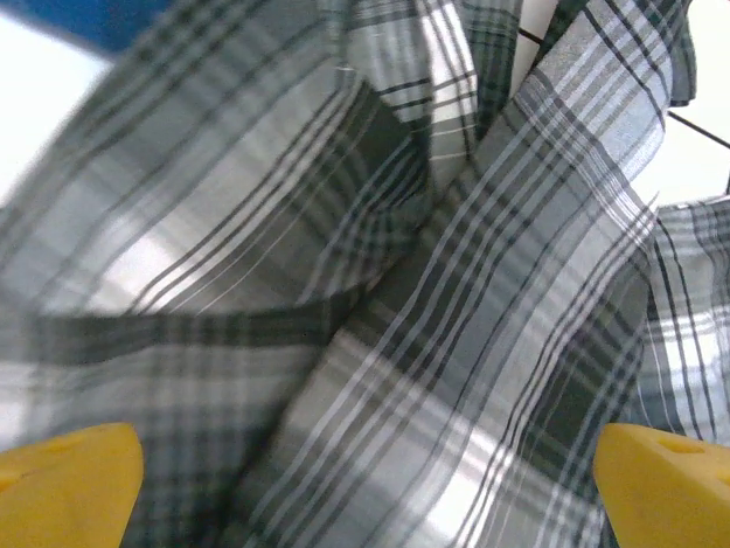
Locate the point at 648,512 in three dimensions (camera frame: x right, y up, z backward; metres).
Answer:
(0.049, -0.041, -0.078)

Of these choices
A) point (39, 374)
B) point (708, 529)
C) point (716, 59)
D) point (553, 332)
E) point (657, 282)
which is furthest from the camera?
point (716, 59)

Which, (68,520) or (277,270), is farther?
(277,270)

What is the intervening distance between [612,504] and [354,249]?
0.475 ft

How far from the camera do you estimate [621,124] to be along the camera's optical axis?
20.1 centimetres

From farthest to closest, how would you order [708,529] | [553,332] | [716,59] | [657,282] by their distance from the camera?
[716,59] > [657,282] > [553,332] > [708,529]

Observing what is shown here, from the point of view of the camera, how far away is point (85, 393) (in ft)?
0.610

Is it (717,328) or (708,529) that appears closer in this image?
(708,529)

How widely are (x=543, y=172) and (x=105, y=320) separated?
0.197 m

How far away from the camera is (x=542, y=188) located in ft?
0.667

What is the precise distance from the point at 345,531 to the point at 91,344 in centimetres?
13.1

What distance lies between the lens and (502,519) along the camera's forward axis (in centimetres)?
20.3

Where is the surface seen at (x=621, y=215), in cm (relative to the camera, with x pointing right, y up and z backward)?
(12.1, 2.7, -21.7)

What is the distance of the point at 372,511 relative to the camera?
0.634 feet

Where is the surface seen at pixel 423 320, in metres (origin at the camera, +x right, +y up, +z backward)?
(0.024, -0.020, -0.194)

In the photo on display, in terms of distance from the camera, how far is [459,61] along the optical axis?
0.700 feet

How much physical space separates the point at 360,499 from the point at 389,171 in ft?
0.478

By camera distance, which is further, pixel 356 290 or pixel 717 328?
pixel 717 328

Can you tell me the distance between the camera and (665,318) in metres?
0.264

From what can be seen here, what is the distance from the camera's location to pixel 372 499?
19.4cm

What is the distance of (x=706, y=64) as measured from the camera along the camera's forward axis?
29.4 centimetres

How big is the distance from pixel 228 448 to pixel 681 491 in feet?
0.559

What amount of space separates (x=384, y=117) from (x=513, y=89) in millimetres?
87
